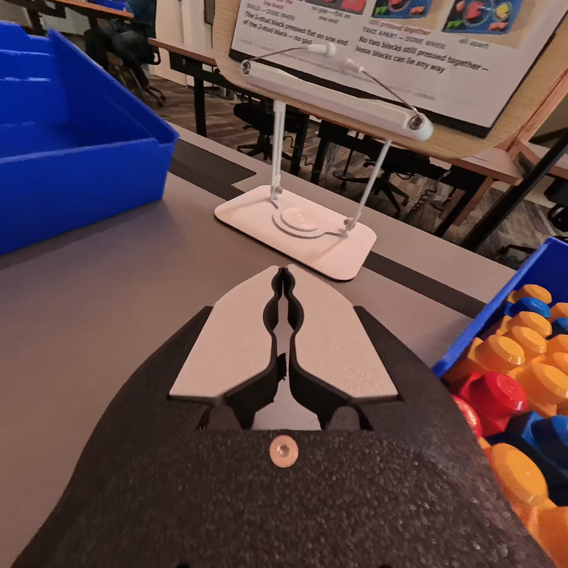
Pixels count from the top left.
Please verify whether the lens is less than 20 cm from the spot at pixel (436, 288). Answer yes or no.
No
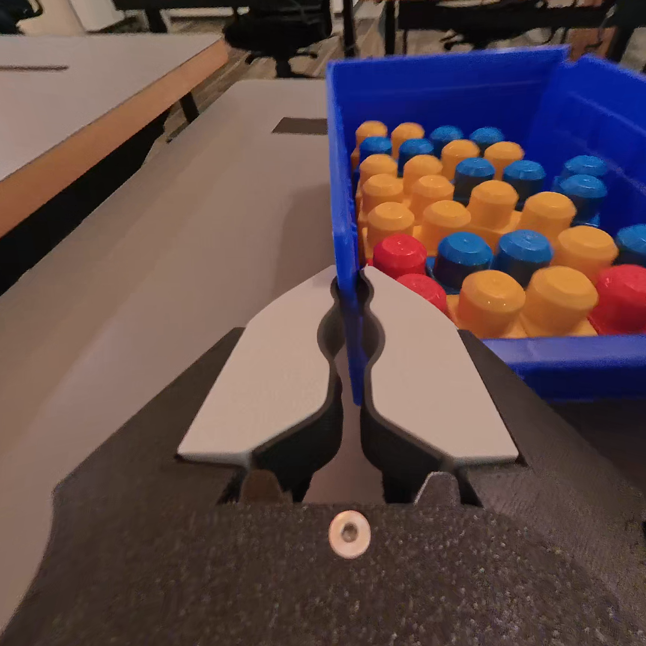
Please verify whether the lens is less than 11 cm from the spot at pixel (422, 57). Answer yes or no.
No
